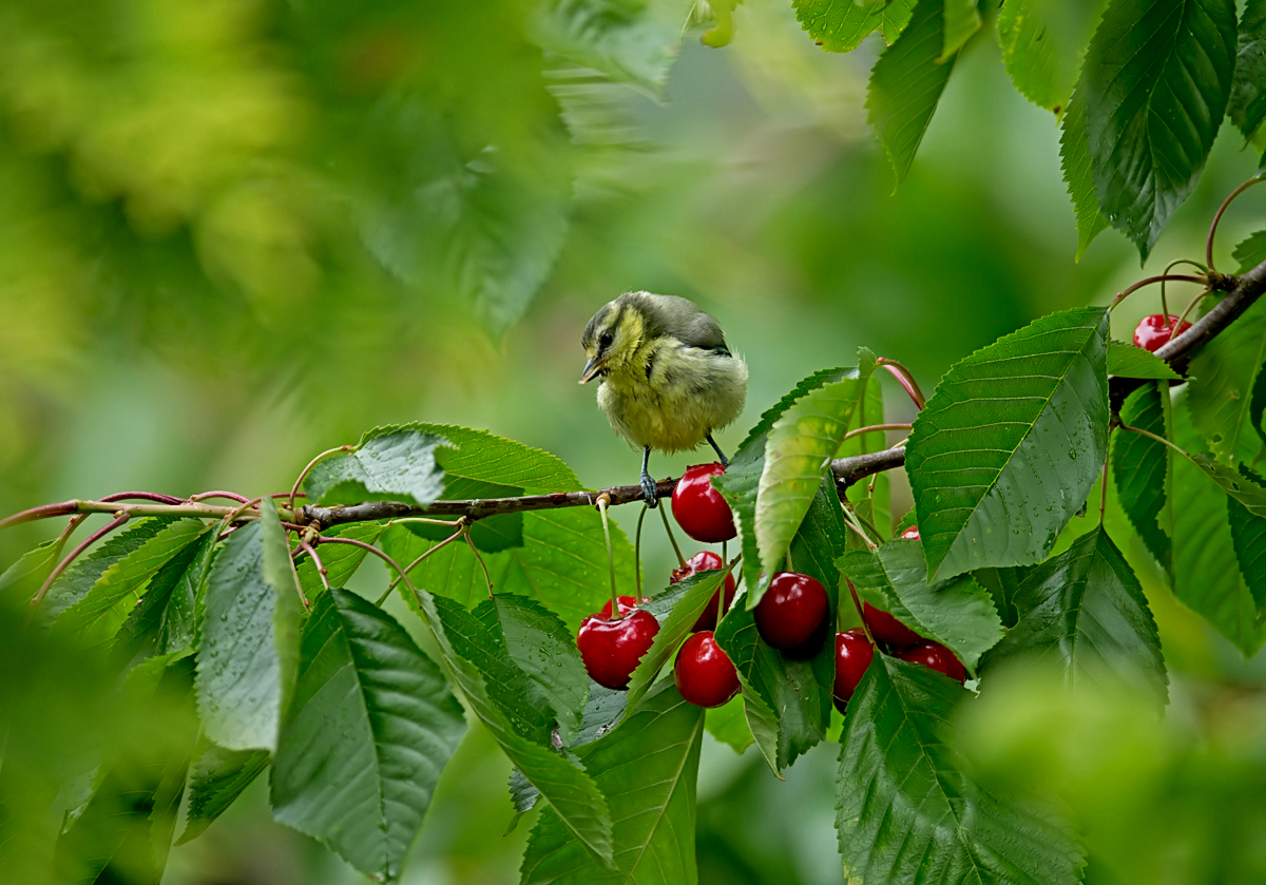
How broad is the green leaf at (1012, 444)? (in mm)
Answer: 46 millimetres
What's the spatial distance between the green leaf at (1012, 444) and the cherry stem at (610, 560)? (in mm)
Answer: 117 millimetres
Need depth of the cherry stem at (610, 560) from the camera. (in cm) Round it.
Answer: 44 centimetres
